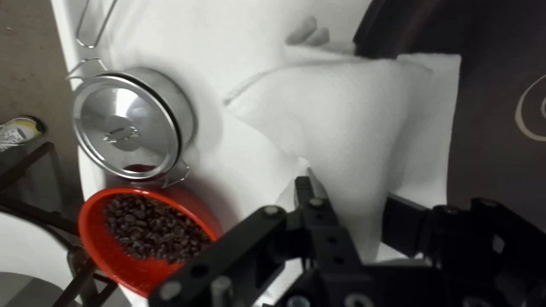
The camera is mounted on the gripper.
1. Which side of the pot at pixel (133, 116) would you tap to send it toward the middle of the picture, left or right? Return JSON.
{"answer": "left"}
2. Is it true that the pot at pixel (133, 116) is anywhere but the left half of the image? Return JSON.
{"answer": "no"}
